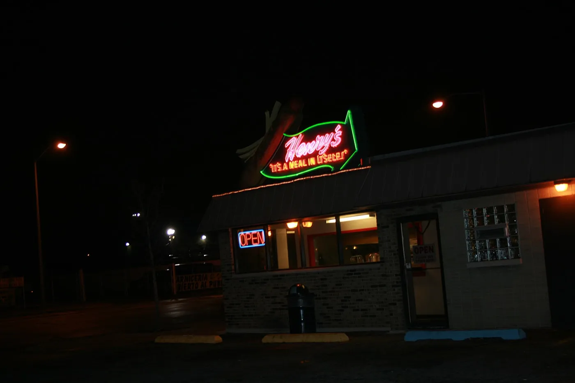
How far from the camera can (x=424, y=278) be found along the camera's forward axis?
1474 cm

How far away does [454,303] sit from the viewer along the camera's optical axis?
42.4 ft

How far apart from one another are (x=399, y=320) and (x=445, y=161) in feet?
11.8

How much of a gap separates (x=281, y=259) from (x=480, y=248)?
5204mm

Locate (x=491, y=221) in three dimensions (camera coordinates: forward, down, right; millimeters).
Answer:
(12555, 594, 4048)

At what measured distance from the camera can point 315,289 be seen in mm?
14984

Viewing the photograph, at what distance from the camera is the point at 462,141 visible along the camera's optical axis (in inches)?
509

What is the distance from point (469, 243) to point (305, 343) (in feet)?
12.8

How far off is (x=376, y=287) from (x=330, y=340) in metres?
1.78

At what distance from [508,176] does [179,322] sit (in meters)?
13.3

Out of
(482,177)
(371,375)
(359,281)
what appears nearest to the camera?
(371,375)

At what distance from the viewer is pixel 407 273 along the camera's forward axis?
13727mm

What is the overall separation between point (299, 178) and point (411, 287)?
3691 millimetres

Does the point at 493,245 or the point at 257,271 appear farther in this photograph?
the point at 257,271

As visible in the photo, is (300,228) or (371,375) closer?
(371,375)

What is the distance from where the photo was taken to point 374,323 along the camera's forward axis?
14.0 m

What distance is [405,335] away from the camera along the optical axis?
40.1 feet

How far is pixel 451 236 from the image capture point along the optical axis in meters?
13.0

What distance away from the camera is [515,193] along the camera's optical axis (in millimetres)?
12250

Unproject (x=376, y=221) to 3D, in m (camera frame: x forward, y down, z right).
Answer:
(14.12, 0.68, 1.99)

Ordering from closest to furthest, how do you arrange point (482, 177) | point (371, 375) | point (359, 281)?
point (371, 375), point (482, 177), point (359, 281)

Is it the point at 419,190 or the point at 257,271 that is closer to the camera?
the point at 419,190

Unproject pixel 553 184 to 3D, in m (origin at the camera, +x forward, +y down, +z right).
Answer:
(11.53, -0.13, 4.83)
